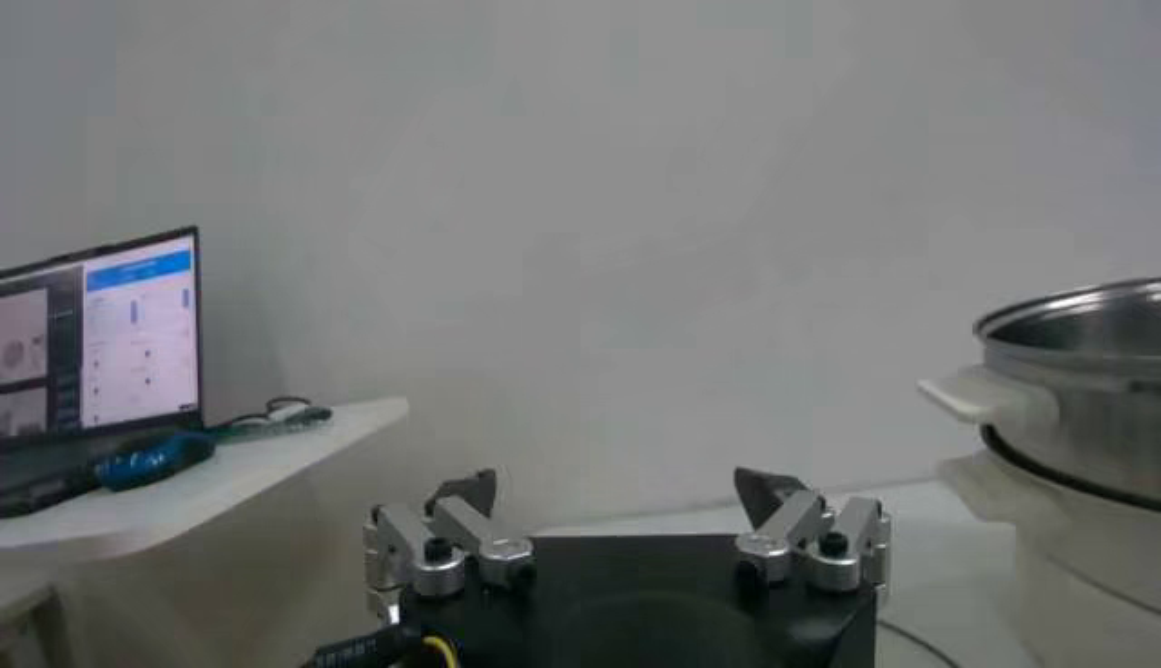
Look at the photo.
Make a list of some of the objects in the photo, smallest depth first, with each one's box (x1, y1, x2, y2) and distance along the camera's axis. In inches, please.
- white steamer pot: [920, 278, 1161, 510]; 11.8 in
- blue computer mouse: [94, 432, 216, 492]; 18.5 in
- black laptop: [0, 229, 203, 516]; 28.7 in

